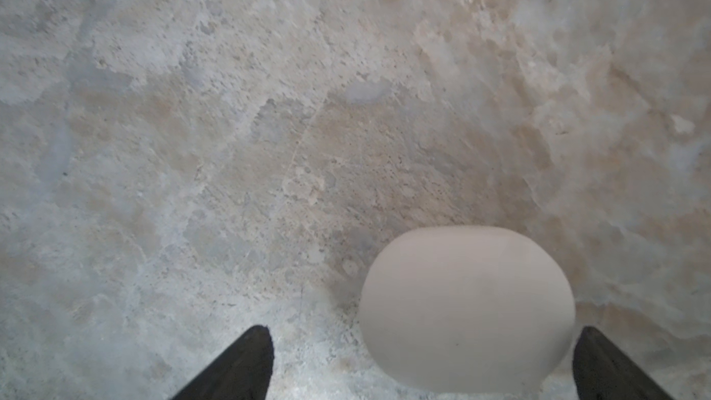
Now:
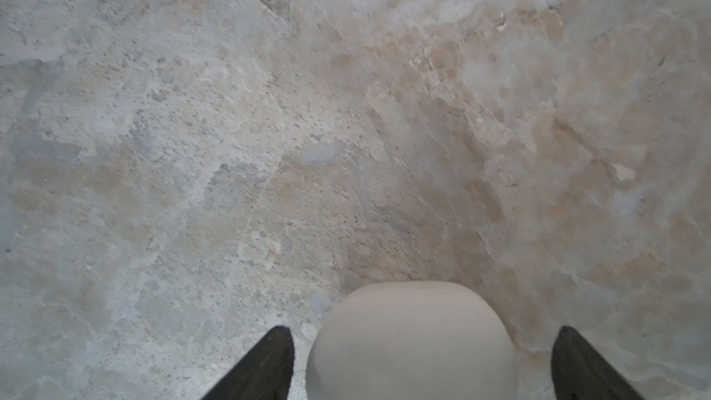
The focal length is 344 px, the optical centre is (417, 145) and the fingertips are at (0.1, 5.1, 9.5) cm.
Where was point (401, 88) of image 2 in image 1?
[451, 27]
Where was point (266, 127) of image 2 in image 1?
[312, 63]
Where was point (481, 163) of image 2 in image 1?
[531, 109]
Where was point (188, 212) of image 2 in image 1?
[234, 145]
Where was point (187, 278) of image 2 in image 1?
[233, 209]
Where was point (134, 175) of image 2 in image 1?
[183, 106]
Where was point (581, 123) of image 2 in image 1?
[639, 71]
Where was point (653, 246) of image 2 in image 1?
[708, 202]
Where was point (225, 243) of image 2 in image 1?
[270, 178]
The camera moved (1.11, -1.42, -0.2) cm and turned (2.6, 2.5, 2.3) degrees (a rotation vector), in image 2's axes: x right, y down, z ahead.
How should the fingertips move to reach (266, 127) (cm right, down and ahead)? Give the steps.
Match in image 1: (312, 63)
Lens distortion: small, but non-square pixels can throw off triangulation
Depth by eye ≈ 12.6 cm
Right of the camera = (x - centre x) · depth / focal length = (266 - 417) · 12.6 / 344 = -5.5 cm
Down from the camera = (y - centre y) · depth / focal length = (127 - 145) · 12.6 / 344 = -0.7 cm
From the fingertips = (right, down, depth) - fingertips = (-5.5, -0.7, 12.6) - (0.1, 5.1, 9.5) = (-5.6, -5.8, 3.1) cm
Would the fingertips close on that exact spot? no
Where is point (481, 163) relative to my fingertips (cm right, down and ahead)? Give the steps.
Match in image 1: (531, 109)
Lens distortion: small
With the camera's turn undone = (531, 109) rotated by (-2.6, -2.5, -2.3) degrees = (513, 121)
Disparity in y = 121 - 163 = -42 px
Pixels from centre = 121 - 145 = -24 px
Depth = (focal length · move down - pixels from centre · move ahead) / disparity = (344 · (-1.42) - (-24) · (-0.2)) / (-42) = (-488.48 - 4.8) / (-42) = -493.28 / (-42) = 11.7 cm
Right of the camera = (x - centre x) · depth / focal length = (481 - 417) · 11.7 / 344 = 2.2 cm
Down from the camera = (y - centre y) · depth / focal length = (163 - 145) · 11.7 / 344 = 0.6 cm
From the fingertips = (right, down, depth) - fingertips = (2.2, 0.6, 11.7) - (0.1, 5.1, 9.5) = (2.1, -4.5, 2.2) cm
Would the fingertips close on that exact spot? no
